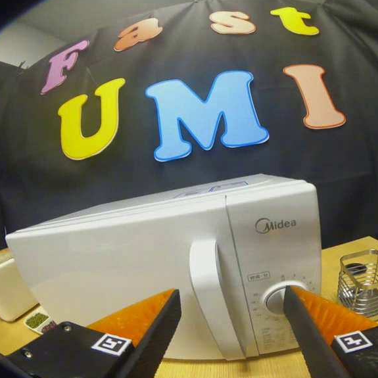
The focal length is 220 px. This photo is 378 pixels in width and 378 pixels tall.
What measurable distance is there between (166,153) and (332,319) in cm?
60.5

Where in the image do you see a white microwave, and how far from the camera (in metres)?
[122,260], 0.173 metres

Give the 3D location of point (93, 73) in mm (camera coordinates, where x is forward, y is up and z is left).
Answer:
(708, 545, 428)

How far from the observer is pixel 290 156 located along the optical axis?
1.859 feet

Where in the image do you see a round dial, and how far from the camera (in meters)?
(277,299), 0.149 meters

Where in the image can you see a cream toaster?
[2, 287]

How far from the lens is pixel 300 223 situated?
143 millimetres

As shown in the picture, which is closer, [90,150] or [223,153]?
[223,153]

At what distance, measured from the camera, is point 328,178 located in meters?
0.539

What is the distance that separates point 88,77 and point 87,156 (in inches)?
16.27

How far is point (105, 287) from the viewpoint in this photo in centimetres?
18.1

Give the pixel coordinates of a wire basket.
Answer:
[365, 283]

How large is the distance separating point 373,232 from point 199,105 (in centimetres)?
73.5

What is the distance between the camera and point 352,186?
521 millimetres

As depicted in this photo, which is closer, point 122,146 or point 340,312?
point 340,312

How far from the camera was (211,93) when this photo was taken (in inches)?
24.09

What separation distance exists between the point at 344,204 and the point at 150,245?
612 millimetres

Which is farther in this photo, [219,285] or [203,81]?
[203,81]

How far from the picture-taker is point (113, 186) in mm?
660

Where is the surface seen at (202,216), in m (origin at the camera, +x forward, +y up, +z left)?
(0.156, -0.022, -0.009)

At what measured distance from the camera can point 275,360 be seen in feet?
0.537
